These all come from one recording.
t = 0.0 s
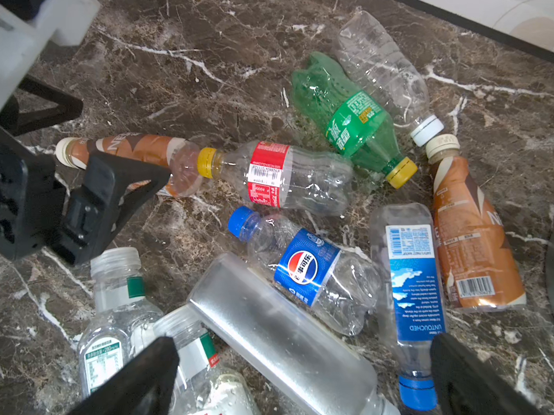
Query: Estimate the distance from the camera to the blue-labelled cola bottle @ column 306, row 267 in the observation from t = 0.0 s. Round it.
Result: 0.23 meters.
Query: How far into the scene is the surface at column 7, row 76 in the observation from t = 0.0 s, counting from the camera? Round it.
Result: 0.13 meters.
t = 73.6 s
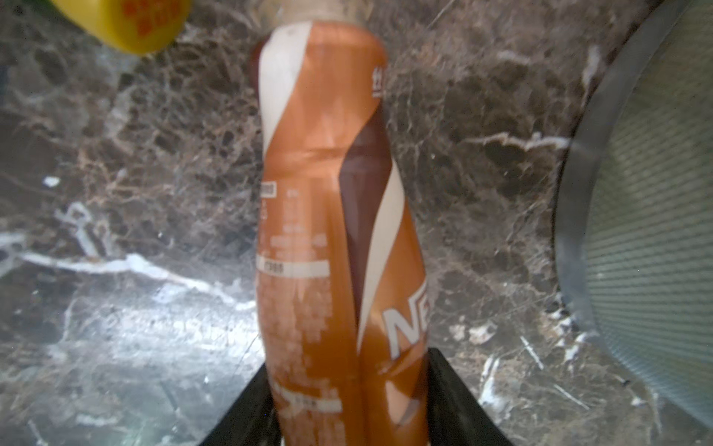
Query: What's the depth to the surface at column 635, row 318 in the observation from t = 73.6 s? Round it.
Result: 0.11 meters.
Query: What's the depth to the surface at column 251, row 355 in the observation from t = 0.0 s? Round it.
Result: 0.23 meters.
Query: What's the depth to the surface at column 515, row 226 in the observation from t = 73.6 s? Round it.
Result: 0.13 meters.
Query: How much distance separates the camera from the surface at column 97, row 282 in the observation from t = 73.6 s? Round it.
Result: 0.10 meters.
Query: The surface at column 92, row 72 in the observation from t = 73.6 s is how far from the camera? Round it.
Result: 0.09 meters.
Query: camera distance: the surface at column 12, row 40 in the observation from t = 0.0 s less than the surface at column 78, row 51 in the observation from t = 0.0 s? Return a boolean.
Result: True
